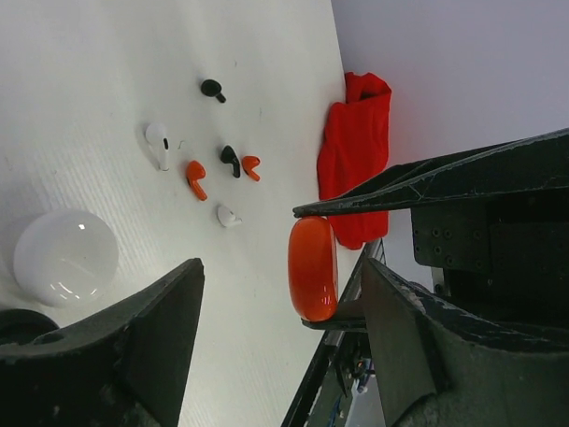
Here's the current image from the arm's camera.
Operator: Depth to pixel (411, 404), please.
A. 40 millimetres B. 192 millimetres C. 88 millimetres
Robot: C
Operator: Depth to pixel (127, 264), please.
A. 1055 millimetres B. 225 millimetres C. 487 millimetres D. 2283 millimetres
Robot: B
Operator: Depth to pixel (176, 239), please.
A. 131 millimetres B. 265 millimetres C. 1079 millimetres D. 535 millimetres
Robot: B
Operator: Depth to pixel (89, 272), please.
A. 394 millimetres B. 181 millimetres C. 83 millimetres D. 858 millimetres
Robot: B
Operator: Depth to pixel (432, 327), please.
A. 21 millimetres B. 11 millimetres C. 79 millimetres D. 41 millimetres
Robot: C
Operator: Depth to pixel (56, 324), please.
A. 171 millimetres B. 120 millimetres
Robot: A
